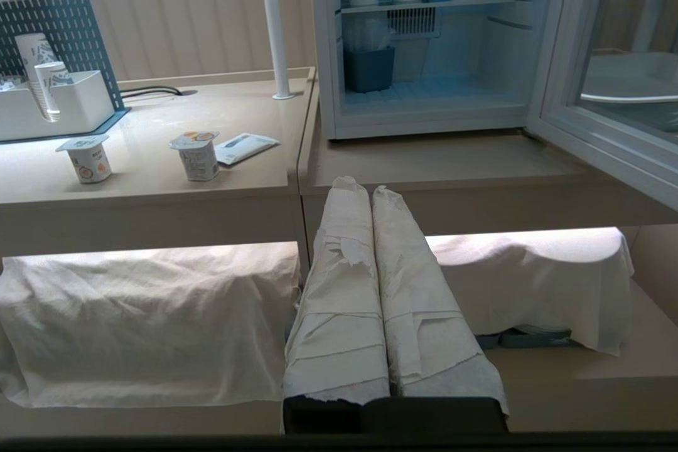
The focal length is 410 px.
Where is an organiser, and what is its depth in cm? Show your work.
Position in the image: (15, 123)
Opposite edges: (21, 88), (30, 137)
Size in the image = √((30 − 21)² + (137 − 88)²) = 50 px
Actual size ≈ 9.8 cm
Distance from the camera = focal length × actual size ÷ size in the image = 410 × 9.8 ÷ 50 = 80.4 cm
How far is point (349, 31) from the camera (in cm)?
75.7
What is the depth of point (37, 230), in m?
0.640
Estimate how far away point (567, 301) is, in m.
0.835
